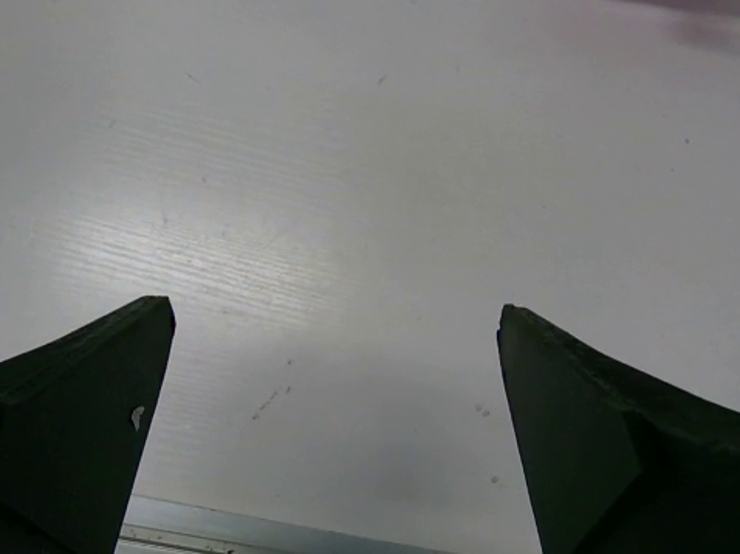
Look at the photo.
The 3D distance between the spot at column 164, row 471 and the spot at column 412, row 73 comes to 28.0 centimetres.
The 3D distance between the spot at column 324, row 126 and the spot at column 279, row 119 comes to 2.8 centimetres.
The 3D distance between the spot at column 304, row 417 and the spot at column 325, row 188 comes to 13.6 centimetres.
